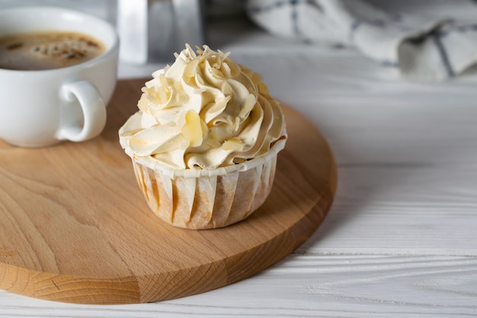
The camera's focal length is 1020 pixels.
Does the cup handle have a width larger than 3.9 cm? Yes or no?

no

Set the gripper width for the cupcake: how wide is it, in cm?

Somewhere near 7.5 cm.

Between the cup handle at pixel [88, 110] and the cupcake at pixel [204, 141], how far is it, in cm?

I'd say 8.3 cm.

